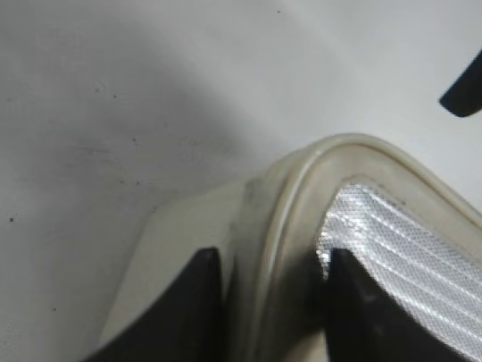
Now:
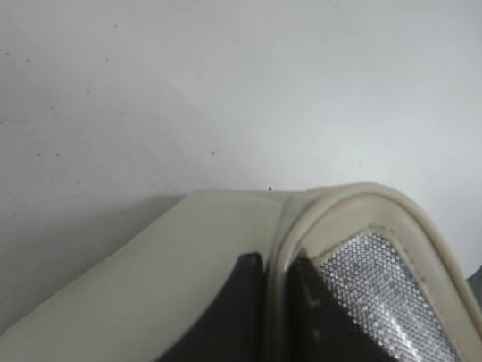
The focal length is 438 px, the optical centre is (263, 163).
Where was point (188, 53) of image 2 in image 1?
[261, 81]
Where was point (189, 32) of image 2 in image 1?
[261, 61]
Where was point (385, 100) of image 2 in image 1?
[444, 123]
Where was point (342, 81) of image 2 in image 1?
[402, 105]
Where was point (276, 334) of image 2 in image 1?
on the gripper
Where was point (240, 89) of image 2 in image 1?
[308, 114]
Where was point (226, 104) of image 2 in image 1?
[295, 128]
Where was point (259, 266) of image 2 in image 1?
on the gripper
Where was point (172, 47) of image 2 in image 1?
[246, 76]
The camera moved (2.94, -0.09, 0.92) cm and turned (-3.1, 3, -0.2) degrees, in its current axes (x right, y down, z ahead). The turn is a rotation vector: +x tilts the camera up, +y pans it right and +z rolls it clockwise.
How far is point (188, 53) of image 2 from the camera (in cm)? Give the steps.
Match in image 1: (261, 81)
Lens distortion: small
Without the rotation = (261, 81) rotated by (3.1, -3, 0.2) degrees = (238, 56)
Shift in x = 238 - 188 = 50 px
Pixels from centre = 238 - 263 = -25 px
Depth = (focal length · move right - pixels from centre · move ahead) / shift = (438 · 2.94 - (-25) · 0.92) / 50 = (1287.72 - (-23)) / 50 = 1310.72 / 50 = 26.2 cm
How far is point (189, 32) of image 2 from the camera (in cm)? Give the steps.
Match in image 1: (261, 61)
Lens distortion: small
Without the rotation = (261, 61) rotated by (3.1, -3, 0.2) degrees = (238, 35)
Shift in x = 238 - 189 = 49 px
Pixels from centre = 238 - 263 = -25 px
Depth = (focal length · move right - pixels from centre · move ahead) / shift = (438 · 2.94 - (-25) · 0.92) / 49 = (1287.72 - (-23)) / 49 = 1310.72 / 49 = 26.7 cm
